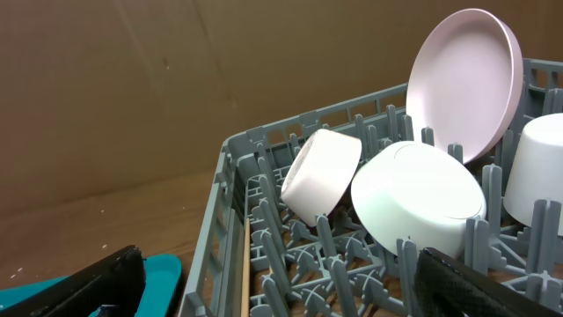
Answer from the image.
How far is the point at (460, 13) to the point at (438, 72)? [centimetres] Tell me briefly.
The straight-line distance between the point at (460, 13) and the point at (438, 72) is 8.2 cm.
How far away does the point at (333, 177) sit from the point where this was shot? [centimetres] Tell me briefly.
Relative to the camera, the point at (333, 177) sits at a depth of 29.0 cm.
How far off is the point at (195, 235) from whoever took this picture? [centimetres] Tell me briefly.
The camera sees the point at (195, 235) at a depth of 45.1 cm.
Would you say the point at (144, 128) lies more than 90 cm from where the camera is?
nope
